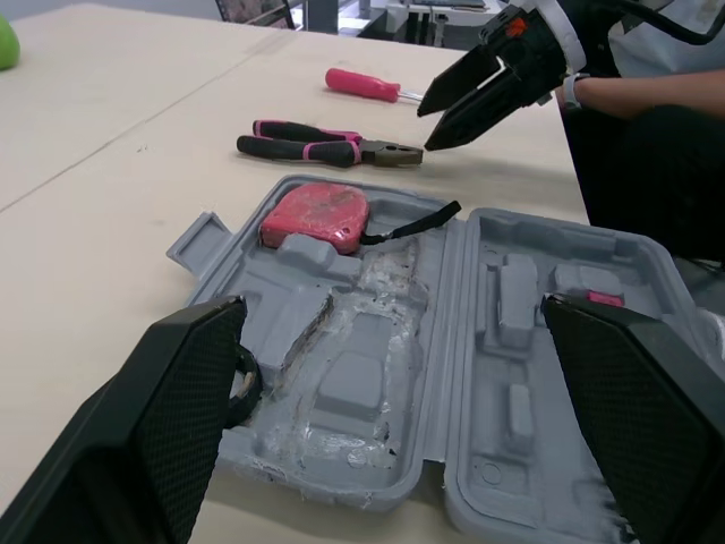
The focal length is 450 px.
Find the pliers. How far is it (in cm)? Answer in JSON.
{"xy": [280, 141], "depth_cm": 37.1}
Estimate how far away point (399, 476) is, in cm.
16.3
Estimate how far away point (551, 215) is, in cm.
32.6
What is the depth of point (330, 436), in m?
0.178
